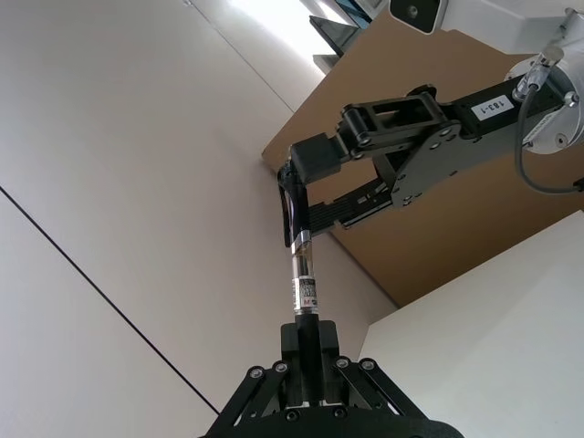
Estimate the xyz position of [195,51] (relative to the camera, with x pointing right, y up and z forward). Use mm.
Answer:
(-278, 462, 1018)

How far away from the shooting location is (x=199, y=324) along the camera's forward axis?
596 mm

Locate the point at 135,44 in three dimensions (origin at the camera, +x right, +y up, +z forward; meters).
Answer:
(-0.380, 0.408, 0.858)

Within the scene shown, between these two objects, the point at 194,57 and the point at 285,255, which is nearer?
the point at 285,255

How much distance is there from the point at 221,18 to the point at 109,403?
116.4 cm

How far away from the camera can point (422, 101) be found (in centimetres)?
16.7

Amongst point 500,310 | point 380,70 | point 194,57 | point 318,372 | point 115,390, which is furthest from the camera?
point 194,57

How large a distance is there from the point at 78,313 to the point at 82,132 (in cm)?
32.9

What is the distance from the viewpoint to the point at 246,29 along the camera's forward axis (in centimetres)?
127.4

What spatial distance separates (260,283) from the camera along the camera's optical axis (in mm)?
731

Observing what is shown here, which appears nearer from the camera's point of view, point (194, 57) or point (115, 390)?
point (115, 390)

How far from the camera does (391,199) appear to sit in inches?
8.69

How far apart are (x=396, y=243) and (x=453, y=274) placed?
6.25 inches

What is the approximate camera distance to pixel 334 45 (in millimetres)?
1695

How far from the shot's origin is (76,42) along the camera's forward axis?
2.413ft

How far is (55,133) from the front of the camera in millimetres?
604

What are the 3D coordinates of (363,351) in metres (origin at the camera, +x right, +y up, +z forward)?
(0.156, -0.307, 0.796)

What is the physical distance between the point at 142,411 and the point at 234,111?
2.445ft

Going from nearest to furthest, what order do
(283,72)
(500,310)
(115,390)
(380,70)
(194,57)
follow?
(115,390)
(500,310)
(380,70)
(194,57)
(283,72)

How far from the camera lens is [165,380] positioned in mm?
512

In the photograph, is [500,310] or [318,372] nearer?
[318,372]

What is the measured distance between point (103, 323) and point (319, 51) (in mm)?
1515

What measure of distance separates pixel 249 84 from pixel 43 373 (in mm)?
926
